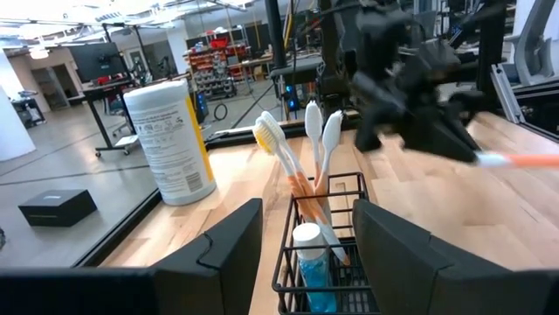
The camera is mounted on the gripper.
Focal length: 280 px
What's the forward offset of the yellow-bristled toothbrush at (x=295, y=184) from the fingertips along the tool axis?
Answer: 0.134 m
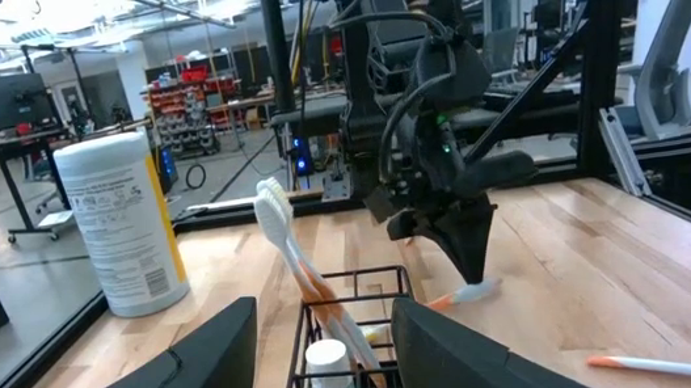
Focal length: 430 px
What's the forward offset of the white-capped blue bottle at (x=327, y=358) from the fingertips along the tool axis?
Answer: 0.103 m
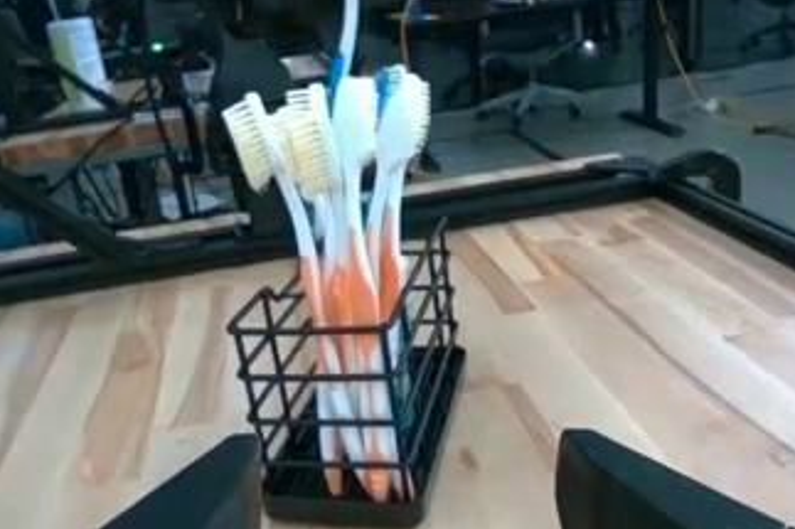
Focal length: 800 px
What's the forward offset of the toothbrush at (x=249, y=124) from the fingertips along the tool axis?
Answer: 0.209 m
